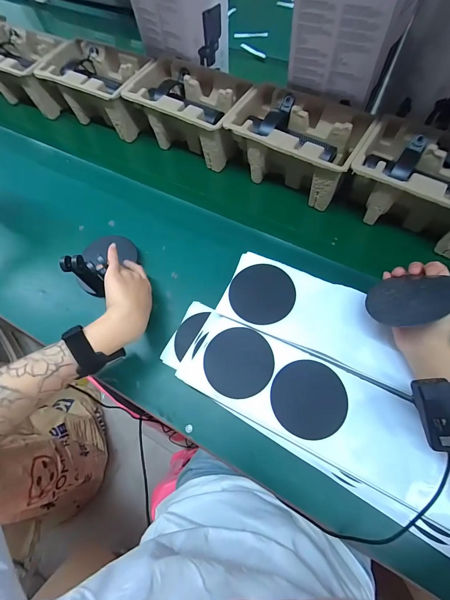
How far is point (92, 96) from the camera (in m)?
0.588
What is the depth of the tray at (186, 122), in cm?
58.5
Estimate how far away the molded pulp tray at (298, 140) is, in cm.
53.0
